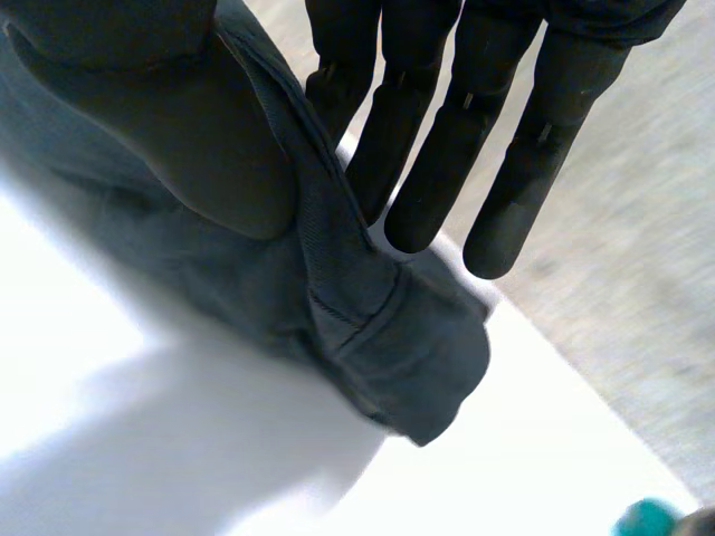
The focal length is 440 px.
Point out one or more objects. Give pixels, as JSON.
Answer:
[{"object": "garment", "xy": [380, 335]}]

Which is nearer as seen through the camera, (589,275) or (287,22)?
(589,275)

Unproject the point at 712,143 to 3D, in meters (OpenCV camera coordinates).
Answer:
(0.413, -0.139, 0.502)

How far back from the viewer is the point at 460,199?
2.132ft

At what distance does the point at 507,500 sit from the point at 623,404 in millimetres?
386

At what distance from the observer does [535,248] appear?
605 millimetres

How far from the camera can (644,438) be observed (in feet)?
1.839

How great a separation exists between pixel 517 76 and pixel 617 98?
0.128 m

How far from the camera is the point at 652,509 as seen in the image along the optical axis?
344 mm

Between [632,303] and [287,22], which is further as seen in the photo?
[287,22]

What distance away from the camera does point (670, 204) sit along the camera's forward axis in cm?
52.6

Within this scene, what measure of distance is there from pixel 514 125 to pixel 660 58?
176 millimetres

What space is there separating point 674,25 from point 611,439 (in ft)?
1.605

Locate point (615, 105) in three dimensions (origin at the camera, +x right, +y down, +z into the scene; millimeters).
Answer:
(327, -199, 546)

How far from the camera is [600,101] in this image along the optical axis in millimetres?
553

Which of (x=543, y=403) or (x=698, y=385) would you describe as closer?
(x=543, y=403)

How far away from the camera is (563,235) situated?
23.12 inches

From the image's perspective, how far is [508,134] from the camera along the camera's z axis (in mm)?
612
